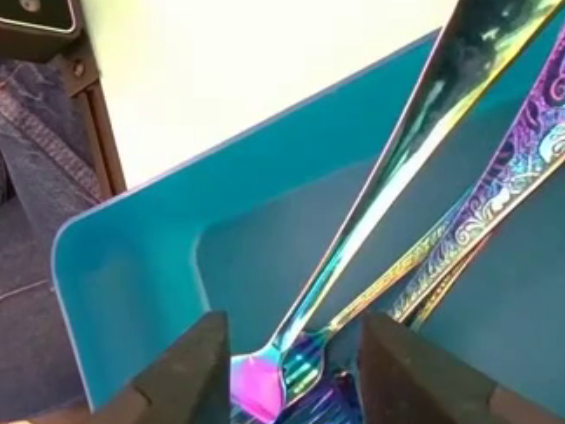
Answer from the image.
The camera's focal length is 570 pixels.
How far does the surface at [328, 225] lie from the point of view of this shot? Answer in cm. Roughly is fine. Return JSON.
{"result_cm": 21}

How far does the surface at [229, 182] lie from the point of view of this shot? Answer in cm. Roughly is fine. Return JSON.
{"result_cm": 19}

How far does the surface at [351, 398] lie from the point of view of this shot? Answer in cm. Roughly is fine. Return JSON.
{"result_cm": 19}

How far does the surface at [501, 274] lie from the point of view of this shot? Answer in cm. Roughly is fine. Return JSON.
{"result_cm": 18}

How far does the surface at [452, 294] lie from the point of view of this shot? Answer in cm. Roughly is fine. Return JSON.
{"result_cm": 19}

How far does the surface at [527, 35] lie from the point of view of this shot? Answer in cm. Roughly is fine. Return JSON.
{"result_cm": 11}

